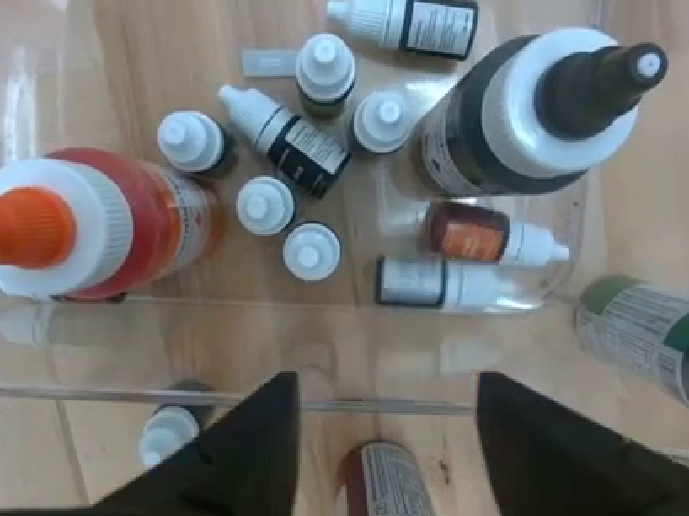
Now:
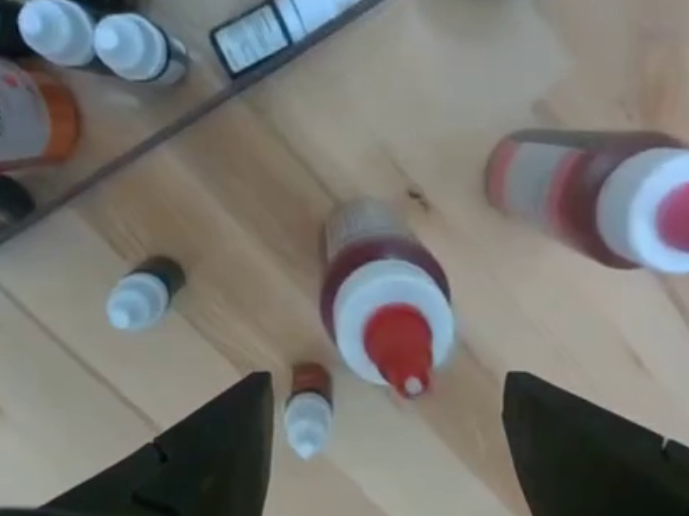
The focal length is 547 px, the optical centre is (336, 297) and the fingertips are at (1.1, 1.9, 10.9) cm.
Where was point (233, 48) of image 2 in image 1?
[393, 284]
